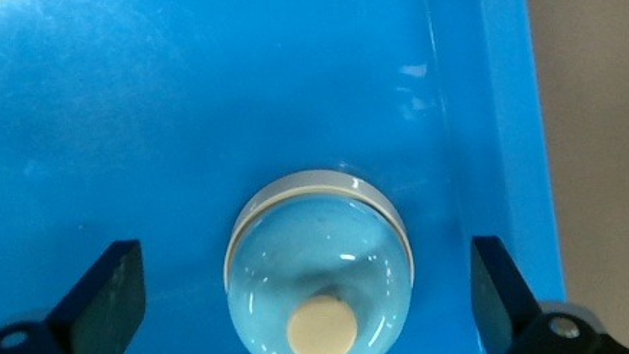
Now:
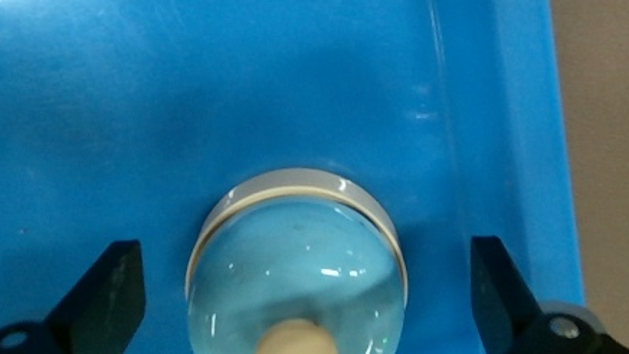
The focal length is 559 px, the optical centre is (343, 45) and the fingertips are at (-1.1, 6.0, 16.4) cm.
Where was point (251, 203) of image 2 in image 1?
[279, 200]
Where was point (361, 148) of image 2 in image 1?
[369, 148]
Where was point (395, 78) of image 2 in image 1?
[395, 77]
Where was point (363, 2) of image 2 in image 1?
[364, 5]
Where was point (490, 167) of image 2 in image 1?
[480, 163]
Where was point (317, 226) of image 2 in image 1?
[336, 219]
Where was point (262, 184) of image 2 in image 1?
[288, 184]
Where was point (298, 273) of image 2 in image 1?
[322, 258]
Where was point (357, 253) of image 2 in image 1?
[371, 242]
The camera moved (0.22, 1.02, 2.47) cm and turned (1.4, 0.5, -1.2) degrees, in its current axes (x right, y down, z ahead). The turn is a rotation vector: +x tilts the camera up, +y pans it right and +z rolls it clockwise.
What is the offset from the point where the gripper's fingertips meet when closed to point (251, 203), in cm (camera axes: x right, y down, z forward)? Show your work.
In image 1: (279, 200)
Lens distortion: small, but the point shifts too little to triangulate reliably
Estimated depth ≈ 15.6 cm
Right of the camera = (x − centre x) × depth / focal length = (251 − 343) × 15.6 / 559 = -2.6 cm
Down from the camera = (y − centre y) × depth / focal length = (203 − 45) × 15.6 / 559 = 4.4 cm
From the fingertips = (right, down, depth) − fingertips = (-2.6, 4.4, 15.6) − (-1.1, 6.0, 16.4) = (-1.5, -1.6, -0.8) cm
Between the fingers? maybe
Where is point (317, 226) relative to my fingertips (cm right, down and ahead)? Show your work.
In image 1: (336, 219)
Lens distortion: small, but the point shifts too little to triangulate reliably
Estimated depth ≈ 14.6 cm
Right of the camera = (x − centre x) × depth / focal length = (317 − 343) × 14.6 / 559 = -0.7 cm
Down from the camera = (y − centre y) × depth / focal length = (226 − 45) × 14.6 / 559 = 4.7 cm
From the fingertips = (right, down, depth) − fingertips = (-0.7, 4.7, 14.6) − (-1.1, 6.0, 16.4) = (0.4, -1.3, -1.8) cm
Between the fingers? maybe
